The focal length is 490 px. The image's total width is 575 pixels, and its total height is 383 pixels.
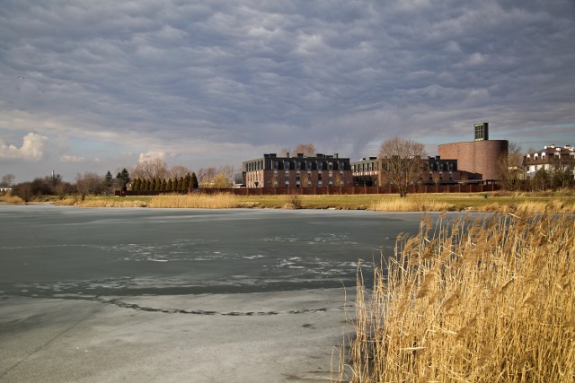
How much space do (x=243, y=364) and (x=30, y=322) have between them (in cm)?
338

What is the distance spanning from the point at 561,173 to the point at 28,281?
6228cm

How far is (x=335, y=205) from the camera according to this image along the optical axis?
143ft

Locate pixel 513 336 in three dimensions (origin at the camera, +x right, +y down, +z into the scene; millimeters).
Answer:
(2275, 1465, 4969)

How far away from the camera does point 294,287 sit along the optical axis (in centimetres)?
892

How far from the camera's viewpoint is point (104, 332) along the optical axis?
614cm

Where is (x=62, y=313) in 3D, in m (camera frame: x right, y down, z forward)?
(-3.23, 1.75, 7.07)

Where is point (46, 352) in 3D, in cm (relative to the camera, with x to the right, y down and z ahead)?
(-265, 177, 542)

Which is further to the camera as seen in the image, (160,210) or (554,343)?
(160,210)

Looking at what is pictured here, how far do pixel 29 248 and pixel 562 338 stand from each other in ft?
47.5

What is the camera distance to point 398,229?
828 inches

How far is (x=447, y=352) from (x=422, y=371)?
0.53 metres

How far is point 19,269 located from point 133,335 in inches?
258

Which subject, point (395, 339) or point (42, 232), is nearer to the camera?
point (395, 339)

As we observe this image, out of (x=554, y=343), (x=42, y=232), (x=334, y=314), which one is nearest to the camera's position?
(x=554, y=343)

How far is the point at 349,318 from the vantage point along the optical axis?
6.77 metres

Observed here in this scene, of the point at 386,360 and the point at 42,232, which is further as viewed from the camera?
the point at 42,232

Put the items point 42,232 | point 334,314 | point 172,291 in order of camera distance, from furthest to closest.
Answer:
1. point 42,232
2. point 172,291
3. point 334,314

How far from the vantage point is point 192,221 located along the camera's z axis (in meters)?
26.7

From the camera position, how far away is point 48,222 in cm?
2708

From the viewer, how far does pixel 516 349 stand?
4.89 metres

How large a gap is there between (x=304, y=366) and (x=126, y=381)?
174 cm

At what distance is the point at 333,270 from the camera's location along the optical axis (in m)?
10.8
